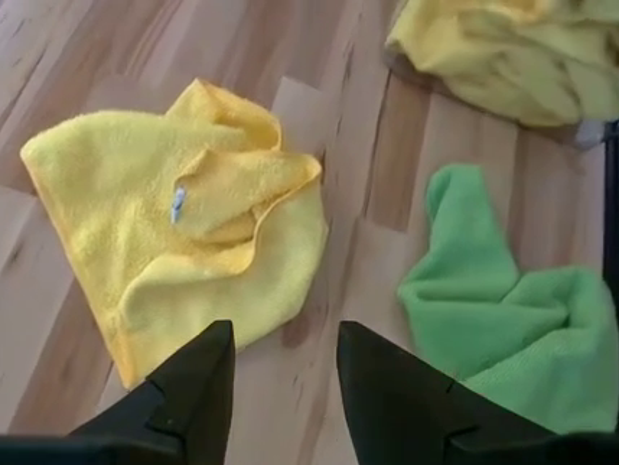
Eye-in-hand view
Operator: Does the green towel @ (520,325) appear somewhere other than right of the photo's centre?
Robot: No.
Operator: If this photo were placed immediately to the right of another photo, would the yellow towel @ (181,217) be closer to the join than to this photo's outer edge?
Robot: Yes.
